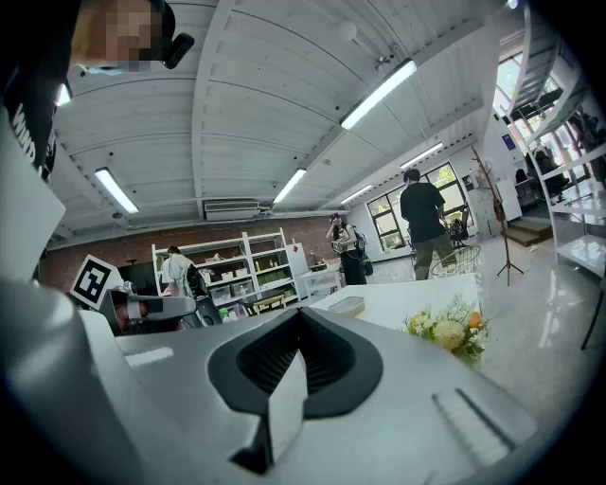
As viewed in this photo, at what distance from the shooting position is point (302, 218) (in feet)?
16.941

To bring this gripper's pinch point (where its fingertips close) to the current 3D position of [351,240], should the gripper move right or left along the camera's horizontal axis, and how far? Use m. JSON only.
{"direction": "right", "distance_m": 0.806}

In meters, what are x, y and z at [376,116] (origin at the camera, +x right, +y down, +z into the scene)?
(1.277, -2.070, 1.797)

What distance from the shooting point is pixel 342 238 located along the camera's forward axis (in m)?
2.231

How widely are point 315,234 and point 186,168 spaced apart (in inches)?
170.57

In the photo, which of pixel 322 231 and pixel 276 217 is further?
pixel 322 231

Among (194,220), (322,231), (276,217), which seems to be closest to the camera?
(194,220)

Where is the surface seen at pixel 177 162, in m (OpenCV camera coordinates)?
(-1.926, -1.202, 1.672)

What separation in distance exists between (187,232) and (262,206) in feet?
7.007

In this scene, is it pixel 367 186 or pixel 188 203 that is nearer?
pixel 188 203

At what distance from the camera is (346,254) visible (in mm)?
2195

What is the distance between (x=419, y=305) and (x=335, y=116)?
8.220ft

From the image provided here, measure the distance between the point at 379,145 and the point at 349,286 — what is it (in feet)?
10.489

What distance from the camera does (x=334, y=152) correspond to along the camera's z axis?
8.603 ft

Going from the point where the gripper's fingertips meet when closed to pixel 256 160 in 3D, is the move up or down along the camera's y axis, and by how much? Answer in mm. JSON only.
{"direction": "up", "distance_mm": 1460}

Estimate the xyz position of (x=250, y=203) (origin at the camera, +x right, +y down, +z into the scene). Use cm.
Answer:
(-125.1, -89.9, 342.2)

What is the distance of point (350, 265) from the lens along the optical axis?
2.142 meters

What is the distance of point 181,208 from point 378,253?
250.28 inches

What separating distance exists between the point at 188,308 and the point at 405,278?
3.688 m

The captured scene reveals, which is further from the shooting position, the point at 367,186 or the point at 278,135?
the point at 367,186

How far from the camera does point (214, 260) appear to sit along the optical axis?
290.3 centimetres

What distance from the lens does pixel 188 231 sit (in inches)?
125.36

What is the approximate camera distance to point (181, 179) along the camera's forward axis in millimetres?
2029

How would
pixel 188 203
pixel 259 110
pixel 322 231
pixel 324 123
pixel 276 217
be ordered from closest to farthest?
pixel 259 110 < pixel 324 123 < pixel 188 203 < pixel 276 217 < pixel 322 231

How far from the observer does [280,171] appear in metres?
2.850

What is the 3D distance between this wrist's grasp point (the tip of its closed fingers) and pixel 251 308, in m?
2.024

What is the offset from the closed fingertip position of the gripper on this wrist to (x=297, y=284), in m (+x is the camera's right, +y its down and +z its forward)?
(-0.063, 1.142, 3.543)
